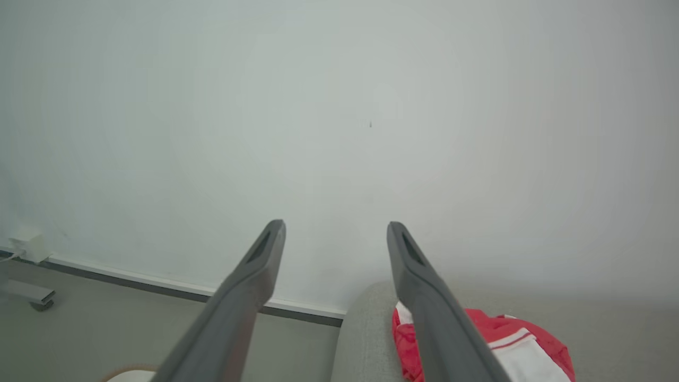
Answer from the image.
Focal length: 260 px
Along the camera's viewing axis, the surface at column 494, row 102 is 41.2 cm out.
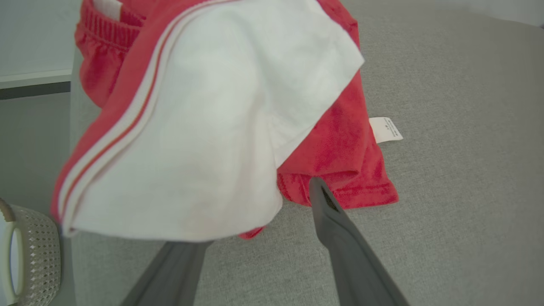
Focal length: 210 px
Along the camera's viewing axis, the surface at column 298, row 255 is 15.5 cm out.
